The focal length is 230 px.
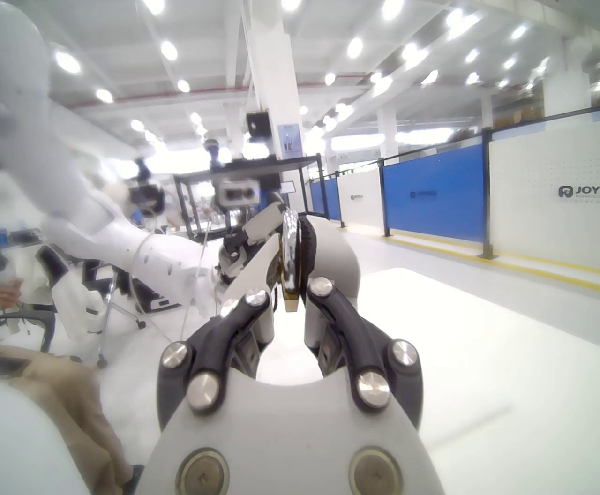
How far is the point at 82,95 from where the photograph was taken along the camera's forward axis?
438.6 cm

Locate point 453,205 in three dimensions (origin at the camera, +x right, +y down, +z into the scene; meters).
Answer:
(1.621, -0.320, 2.293)

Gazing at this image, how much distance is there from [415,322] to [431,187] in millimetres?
2499

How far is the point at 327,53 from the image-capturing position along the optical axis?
455.3cm

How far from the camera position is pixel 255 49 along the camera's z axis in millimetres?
3406

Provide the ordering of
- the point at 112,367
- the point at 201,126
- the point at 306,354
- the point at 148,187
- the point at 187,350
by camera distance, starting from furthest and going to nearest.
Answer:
the point at 201,126, the point at 148,187, the point at 112,367, the point at 306,354, the point at 187,350

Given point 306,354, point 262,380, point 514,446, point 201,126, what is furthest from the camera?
point 201,126

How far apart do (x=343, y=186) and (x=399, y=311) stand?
3.861 metres

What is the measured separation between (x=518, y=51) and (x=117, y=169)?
387.80 inches

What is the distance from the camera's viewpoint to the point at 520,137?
1596mm

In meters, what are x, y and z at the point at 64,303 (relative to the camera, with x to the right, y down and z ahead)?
(-1.528, 0.441, 1.362)

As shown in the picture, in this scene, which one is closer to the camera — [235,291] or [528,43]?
[235,291]

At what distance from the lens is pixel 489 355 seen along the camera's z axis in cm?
33.8

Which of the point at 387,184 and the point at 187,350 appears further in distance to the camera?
the point at 387,184

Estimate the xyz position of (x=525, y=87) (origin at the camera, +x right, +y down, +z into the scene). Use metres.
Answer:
(5.779, -3.749, 5.169)

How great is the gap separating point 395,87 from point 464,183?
4536mm

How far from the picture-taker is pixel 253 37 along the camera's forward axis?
3348 mm

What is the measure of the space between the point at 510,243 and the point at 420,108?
595.9 cm

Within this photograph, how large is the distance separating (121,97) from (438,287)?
22.553 feet

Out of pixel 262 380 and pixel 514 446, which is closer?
pixel 514 446

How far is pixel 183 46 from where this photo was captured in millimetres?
3905

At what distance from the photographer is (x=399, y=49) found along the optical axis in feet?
15.856

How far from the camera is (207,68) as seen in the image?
4.531m
